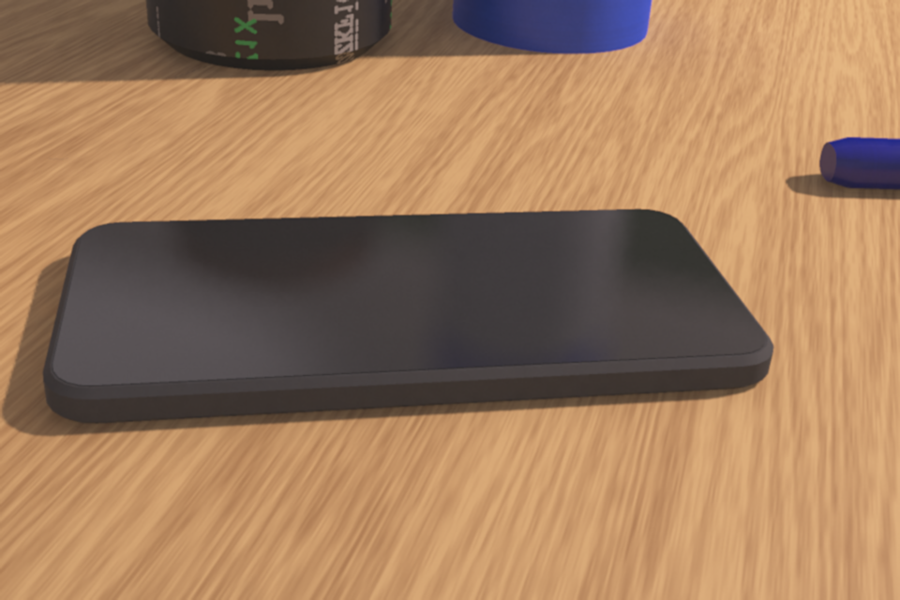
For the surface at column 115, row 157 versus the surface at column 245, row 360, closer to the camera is the surface at column 245, row 360.
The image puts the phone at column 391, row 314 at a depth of 23.5 cm.
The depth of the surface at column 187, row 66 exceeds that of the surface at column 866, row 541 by 18.5 cm.
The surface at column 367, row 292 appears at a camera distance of 24.2 cm.
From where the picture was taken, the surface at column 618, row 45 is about 42.0 cm away.
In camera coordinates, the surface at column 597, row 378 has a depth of 22.4 cm.
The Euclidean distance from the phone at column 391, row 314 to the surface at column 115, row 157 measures 12.0 cm.
